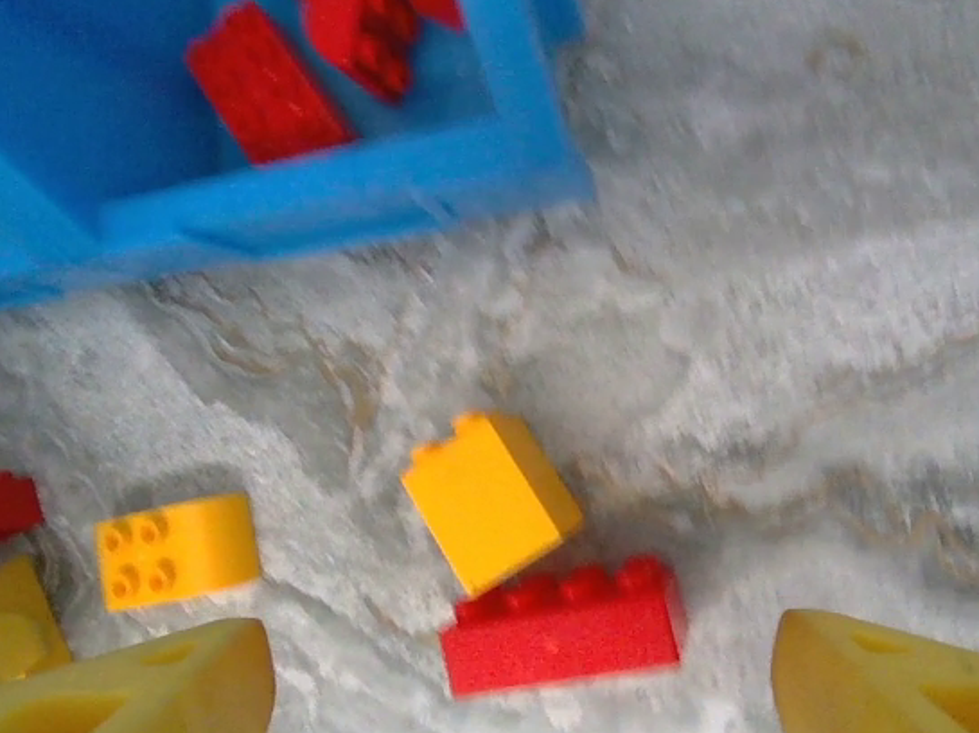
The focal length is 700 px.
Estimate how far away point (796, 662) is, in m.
0.087
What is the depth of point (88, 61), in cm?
20.6
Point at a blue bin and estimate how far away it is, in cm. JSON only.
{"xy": [351, 185], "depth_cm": 18.0}
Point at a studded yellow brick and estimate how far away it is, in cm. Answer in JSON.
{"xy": [175, 550], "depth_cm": 23.6}
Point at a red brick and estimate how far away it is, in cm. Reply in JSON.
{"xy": [564, 626], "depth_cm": 18.3}
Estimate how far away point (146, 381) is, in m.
0.266
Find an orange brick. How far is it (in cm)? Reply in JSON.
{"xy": [491, 502], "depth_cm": 19.0}
